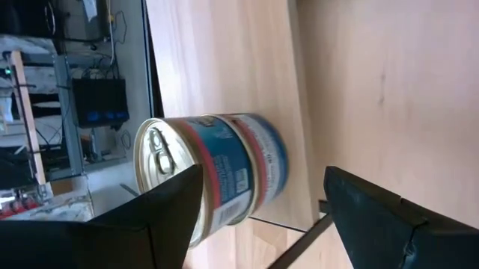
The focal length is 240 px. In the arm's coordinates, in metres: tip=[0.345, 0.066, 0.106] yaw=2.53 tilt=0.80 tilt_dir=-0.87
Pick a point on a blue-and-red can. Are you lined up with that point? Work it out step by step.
Blue-and-red can: at (213, 179)
Going straight down, the gripper lands at: (358, 143)
Error right in the image ≈ -0.032 m
Error up in the image ≈ -0.008 m
Image right, in the arm's axes = (cos(yaw), sin(yaw)) = (cos(2.53), sin(2.53)) = (-0.819, 0.574)
Image up, in the arm's axes = (-sin(yaw), cos(yaw)) = (-0.574, -0.819)
Move = error right × image right + error up × image up = -0.032 × (-0.819, 0.574) + (-0.008) × (-0.574, -0.819) = (0.031, -0.012) m
Goal = tip + move = (0.345, 0.066) + (0.031, -0.012) = (0.376, 0.054) m
Distance to move = √(0.031² + (-0.012)²) = 0.033 m
Lined up (within 0.02 m)? 0.033 ≥ 0.02, so no
